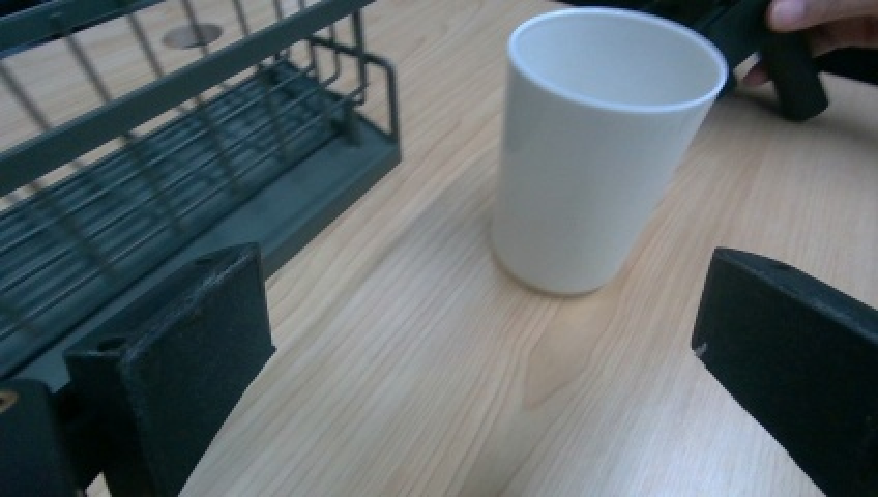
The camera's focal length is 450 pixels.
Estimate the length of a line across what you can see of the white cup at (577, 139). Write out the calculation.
Real span ≈ 6.7 cm
Edge pixels: (506, 100), (666, 188)
Apparent span = sqrt((666 - 506)^2 + (188 - 100)^2) = 183 px
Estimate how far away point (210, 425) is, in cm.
7.1
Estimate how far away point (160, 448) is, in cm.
6.1
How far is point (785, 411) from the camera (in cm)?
7.2
